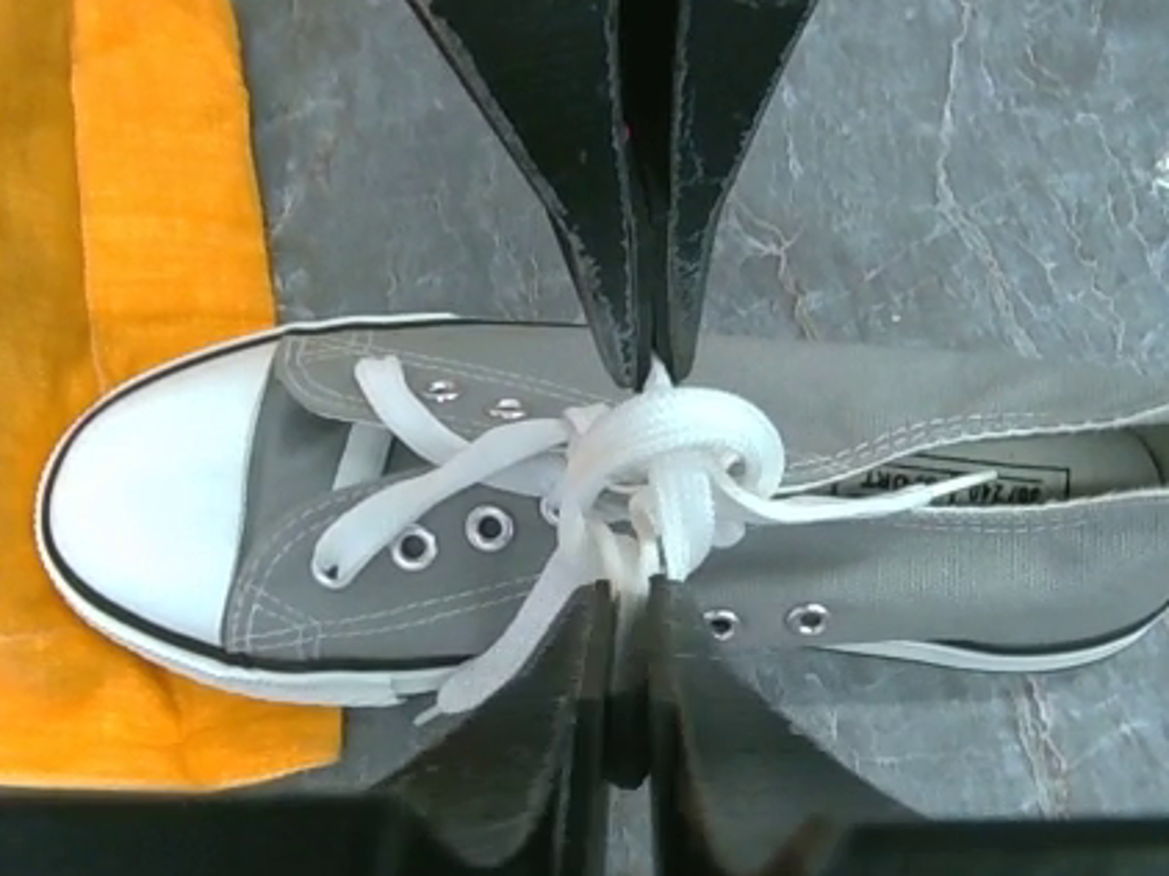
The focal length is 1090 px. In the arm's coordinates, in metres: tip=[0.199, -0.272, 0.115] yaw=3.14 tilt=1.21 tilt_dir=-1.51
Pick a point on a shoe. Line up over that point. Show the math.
Shoe: at (333, 511)
Spot straight below the gripper: (710, 698)
Error right in the picture ≈ -0.069 m
Error up in the picture ≈ 0.032 m
Picture right, in the arm's axes = (cos(yaw), sin(yaw)) = (cos(3.14), sin(3.14)) = (-1.000, 0.002)
Picture up, in the arm's axes = (-sin(yaw), cos(yaw)) = (-0.002, -1.000)
Move = error right * picture right + error up * picture up = -0.069 * (-1.000, 0.002) + 0.032 * (-0.002, -1.000) = (0.069, -0.032) m
Target = tip + move = (0.199, -0.272) + (0.069, -0.032) = (0.268, -0.304) m
Distance to move = sqrt(0.069^2 + (-0.032)^2) = 0.076 m
Lined up already (within 0.02 m)? 0.076 >= 0.02, so no
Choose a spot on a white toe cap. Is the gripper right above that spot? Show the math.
White toe cap: at (142, 497)
Spot straight below the gripper: (710, 698)
Error right in the picture ≈ -0.115 m
Error up in the picture ≈ 0.039 m
Picture right, in the arm's axes = (cos(yaw), sin(yaw)) = (cos(3.14), sin(3.14)) = (-1.000, 0.002)
Picture up, in the arm's axes = (-sin(yaw), cos(yaw)) = (-0.002, -1.000)
Move = error right * picture right + error up * picture up = -0.115 * (-1.000, 0.002) + 0.039 * (-0.002, -1.000) = (0.115, -0.039) m
Target = tip + move = (0.199, -0.272) + (0.115, -0.039) = (0.314, -0.311) m
Distance to move = sqrt(0.115^2 + (-0.039)^2) = 0.121 m
Lined up (within 0.02 m)? 0.121 >= 0.02, so no
